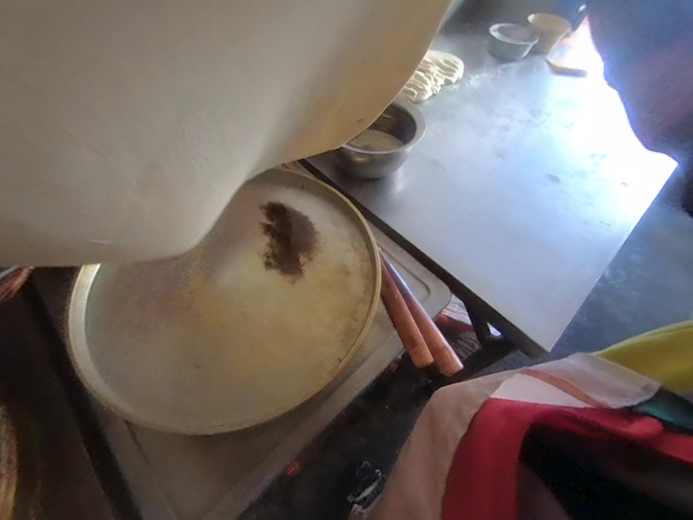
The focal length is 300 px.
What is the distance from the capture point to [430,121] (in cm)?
100.2

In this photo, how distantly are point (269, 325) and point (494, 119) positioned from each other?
39.89 inches

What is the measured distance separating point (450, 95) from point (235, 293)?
1.036 metres

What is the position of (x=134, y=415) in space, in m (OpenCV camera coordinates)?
(-0.318, 0.233, 0.454)

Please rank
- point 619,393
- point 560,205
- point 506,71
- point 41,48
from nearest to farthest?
point 619,393
point 41,48
point 560,205
point 506,71

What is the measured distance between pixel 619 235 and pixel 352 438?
113.1 cm

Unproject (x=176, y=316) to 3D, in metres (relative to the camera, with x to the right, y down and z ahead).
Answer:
(-0.313, 0.105, 0.557)

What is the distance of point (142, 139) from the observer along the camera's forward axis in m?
0.438

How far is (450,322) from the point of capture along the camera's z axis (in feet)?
3.427

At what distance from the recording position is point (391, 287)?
0.646 m

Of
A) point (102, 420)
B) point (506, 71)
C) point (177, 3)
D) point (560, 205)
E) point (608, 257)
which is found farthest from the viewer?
point (506, 71)

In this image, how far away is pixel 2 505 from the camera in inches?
15.09

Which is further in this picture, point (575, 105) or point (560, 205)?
point (575, 105)

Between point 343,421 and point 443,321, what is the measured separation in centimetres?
59.9

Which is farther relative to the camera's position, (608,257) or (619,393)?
(608,257)

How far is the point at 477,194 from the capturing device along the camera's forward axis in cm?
80.6

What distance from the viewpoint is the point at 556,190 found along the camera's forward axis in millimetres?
836

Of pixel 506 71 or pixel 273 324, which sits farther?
pixel 506 71

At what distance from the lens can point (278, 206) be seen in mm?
709

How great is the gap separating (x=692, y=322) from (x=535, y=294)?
521 mm

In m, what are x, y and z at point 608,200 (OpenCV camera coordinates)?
(0.697, -0.159, 0.806)

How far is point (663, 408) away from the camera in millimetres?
152

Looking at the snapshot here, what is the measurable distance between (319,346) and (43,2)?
55.0cm
